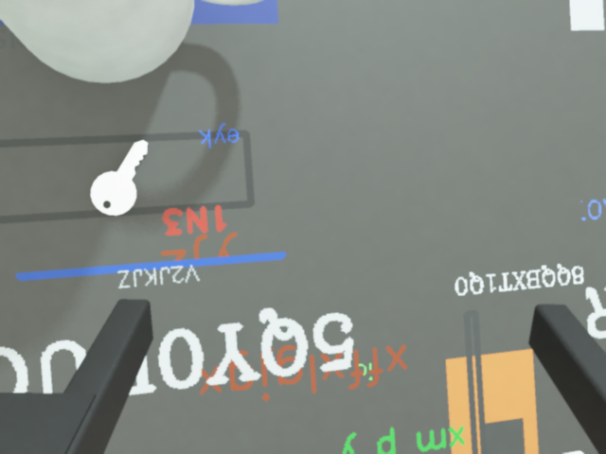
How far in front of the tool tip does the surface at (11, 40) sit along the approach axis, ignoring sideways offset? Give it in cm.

16.0 cm

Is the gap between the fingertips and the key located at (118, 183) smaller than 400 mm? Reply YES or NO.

YES

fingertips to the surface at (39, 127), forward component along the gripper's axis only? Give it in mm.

148 mm

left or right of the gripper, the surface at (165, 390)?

left

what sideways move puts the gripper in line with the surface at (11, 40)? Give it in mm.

left by 141 mm

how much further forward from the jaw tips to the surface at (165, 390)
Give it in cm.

11.3 cm

